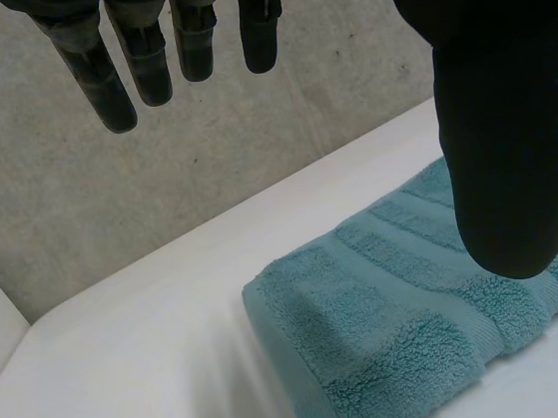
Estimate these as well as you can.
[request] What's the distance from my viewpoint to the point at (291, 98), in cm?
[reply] About 68 cm from the camera.
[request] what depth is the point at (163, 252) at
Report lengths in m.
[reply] Close to 0.62 m.
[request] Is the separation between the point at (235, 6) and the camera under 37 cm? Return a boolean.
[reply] False
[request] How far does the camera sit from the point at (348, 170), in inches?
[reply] 24 in from the camera.
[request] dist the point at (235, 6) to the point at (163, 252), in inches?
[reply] ~16 in
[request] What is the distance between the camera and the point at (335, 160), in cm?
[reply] Close to 68 cm.
